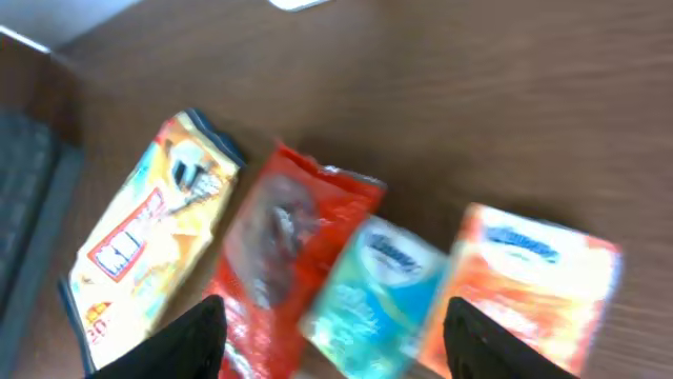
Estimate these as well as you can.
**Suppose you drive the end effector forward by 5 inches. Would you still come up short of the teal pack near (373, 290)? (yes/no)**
No.

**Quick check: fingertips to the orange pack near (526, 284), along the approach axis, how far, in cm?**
3.3 centimetres forward.

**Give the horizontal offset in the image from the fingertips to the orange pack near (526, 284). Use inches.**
Should be 2.9 inches to the right.

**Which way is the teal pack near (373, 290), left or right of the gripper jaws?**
Right, as far as I can tell.

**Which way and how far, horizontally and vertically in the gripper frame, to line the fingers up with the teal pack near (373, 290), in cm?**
You'd move 1.9 centimetres to the right and 4.1 centimetres down.

